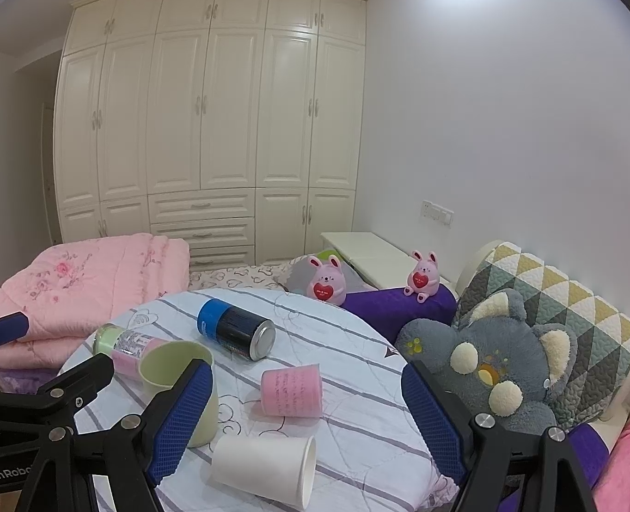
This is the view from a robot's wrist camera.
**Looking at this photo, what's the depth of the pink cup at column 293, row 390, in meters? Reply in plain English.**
About 0.28 meters from the camera.

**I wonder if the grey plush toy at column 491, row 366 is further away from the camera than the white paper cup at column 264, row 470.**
yep

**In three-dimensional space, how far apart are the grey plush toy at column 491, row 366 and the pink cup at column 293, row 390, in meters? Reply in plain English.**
Somewhere around 0.61 meters.

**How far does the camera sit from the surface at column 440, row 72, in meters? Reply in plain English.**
Roughly 1.18 meters.

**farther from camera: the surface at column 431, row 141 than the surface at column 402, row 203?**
nope

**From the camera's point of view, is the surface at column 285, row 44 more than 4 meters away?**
nope

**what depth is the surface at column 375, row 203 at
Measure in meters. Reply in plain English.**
Estimated at 1.98 meters.

